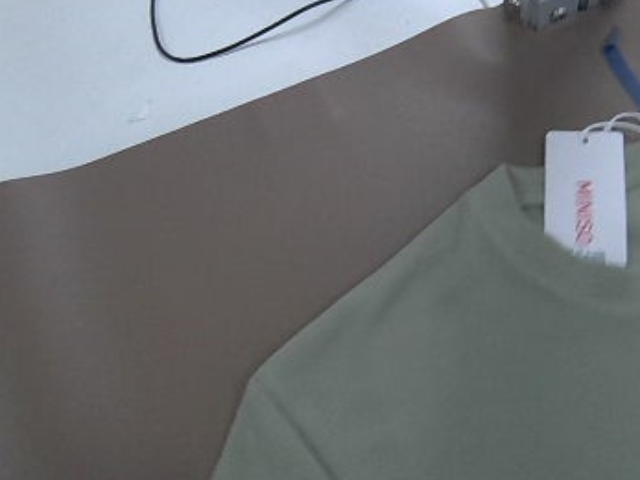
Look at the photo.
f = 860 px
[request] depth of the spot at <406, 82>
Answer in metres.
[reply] 0.49 m
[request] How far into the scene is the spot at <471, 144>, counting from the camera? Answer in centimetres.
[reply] 47 cm
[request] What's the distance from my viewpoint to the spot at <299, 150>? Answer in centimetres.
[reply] 48 cm
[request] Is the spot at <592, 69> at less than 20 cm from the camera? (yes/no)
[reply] no
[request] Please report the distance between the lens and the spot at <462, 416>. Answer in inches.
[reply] 15 in
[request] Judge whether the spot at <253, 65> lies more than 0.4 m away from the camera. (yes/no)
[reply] yes
